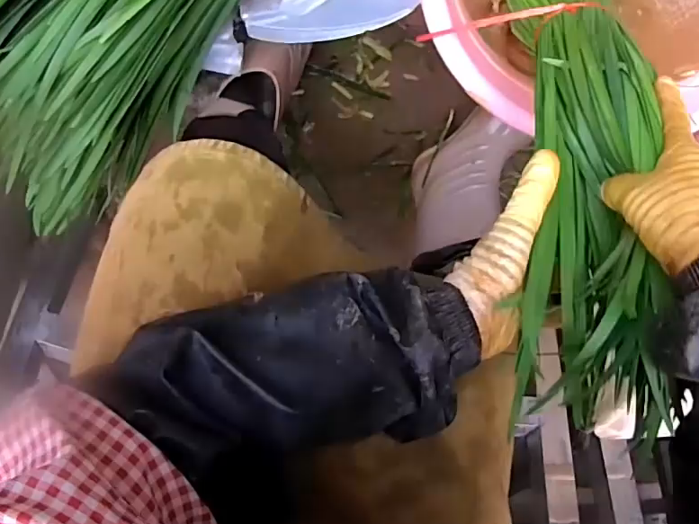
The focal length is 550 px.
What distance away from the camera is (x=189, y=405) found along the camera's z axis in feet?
0.81

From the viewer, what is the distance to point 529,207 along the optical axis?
320 millimetres

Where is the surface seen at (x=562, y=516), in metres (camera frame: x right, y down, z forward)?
(0.285, 0.382, 0.697)

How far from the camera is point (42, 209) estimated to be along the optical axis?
1.395 ft

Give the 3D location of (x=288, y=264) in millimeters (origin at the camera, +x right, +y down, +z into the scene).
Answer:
(-46, 2, 413)

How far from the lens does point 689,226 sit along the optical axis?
271 millimetres

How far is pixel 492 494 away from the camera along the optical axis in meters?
0.43

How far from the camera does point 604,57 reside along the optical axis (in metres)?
0.35

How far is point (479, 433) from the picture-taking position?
0.44m

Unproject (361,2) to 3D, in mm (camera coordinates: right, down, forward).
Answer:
(4, -201, 398)

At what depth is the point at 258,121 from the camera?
499mm

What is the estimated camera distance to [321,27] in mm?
410
